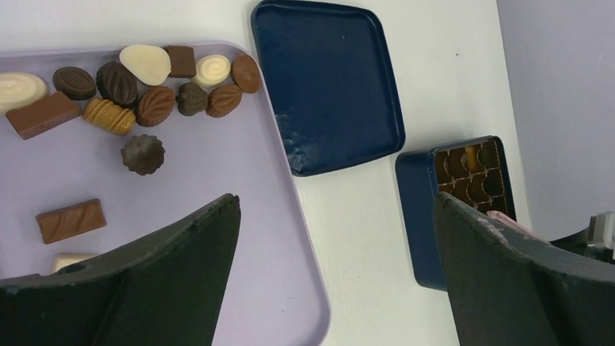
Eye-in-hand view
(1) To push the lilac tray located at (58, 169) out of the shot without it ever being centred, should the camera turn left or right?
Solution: Right.
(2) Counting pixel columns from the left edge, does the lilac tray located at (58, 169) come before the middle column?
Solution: Yes.
